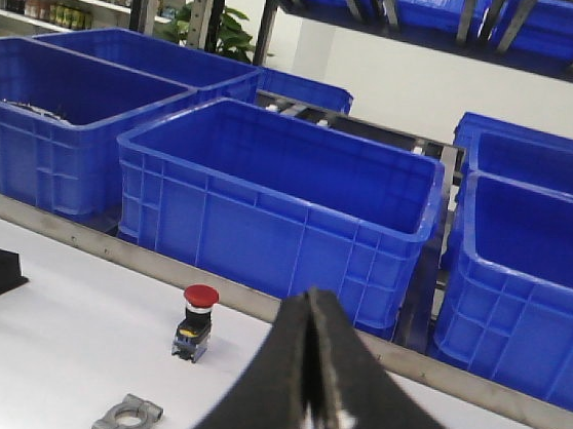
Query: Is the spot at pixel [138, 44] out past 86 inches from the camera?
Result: no
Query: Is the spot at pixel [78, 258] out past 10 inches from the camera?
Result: yes
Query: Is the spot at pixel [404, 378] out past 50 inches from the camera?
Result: no
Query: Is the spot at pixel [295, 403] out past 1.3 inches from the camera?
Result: yes
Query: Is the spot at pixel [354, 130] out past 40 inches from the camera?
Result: yes
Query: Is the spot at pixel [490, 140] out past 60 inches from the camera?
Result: no
